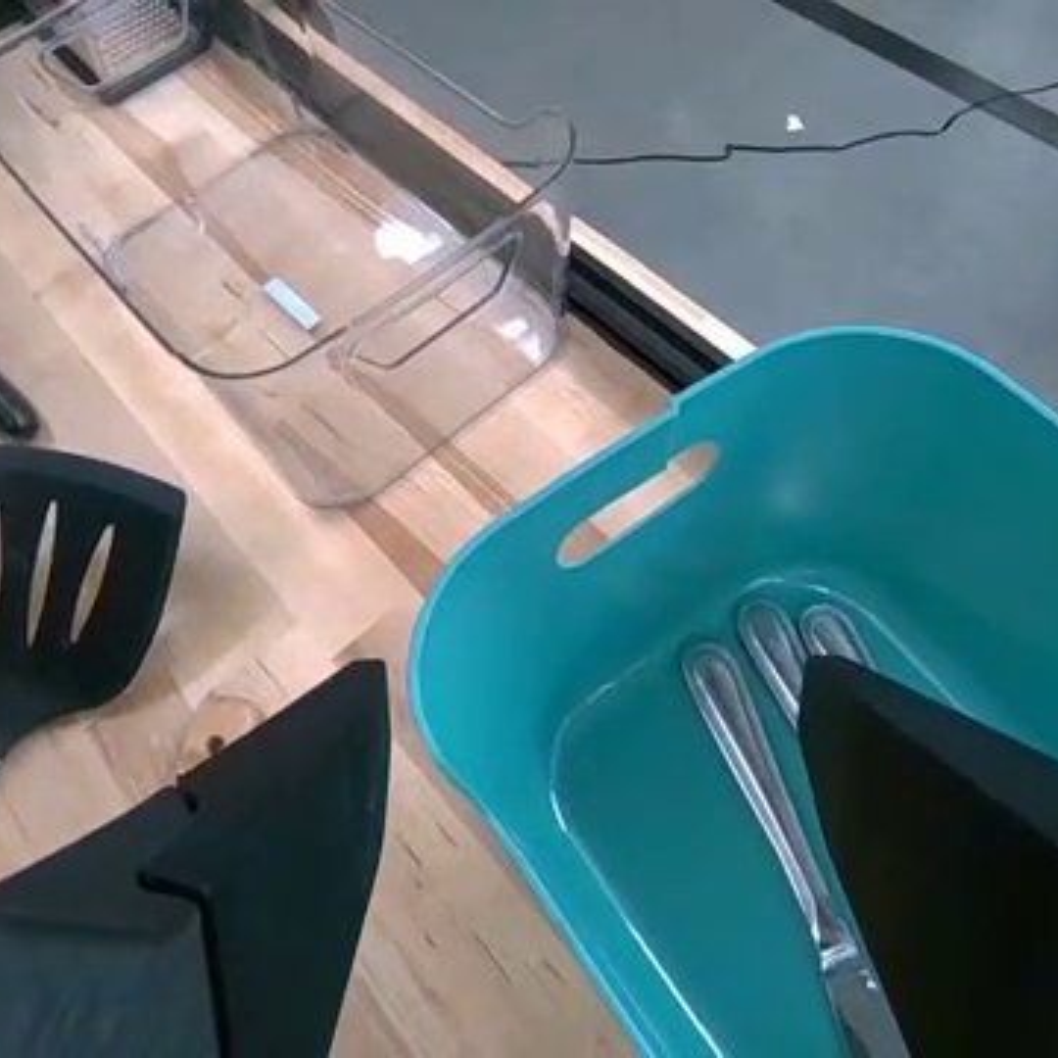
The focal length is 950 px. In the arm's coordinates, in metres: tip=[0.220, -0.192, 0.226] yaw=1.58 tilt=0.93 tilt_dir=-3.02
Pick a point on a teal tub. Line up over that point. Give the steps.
Teal tub: at (903, 498)
Going straight down, the gripper lands at: (653, 969)
Gap right in the picture ≈ 0.092 m
Gap up in the picture ≈ 0.135 m
Picture right, in the arm's axes = (cos(yaw), sin(yaw)) = (cos(1.58), sin(1.58)) = (-0.009, 1.000)
Picture up, in the arm's axes = (-sin(yaw), cos(yaw)) = (-1.000, -0.009)
Move = gap right × picture right + gap up × picture up = 0.092 × (-0.009, 1.000) + 0.135 × (-1.000, -0.009) = (-0.136, 0.091) m
New position = tip + move = (0.220, -0.192) + (-0.136, 0.091) = (0.084, -0.101) m
Distance to move = √((-0.136)² + 0.091²) = 0.164 m
Lined up already (within 0.02 m)? 0.164 ≥ 0.02, so no
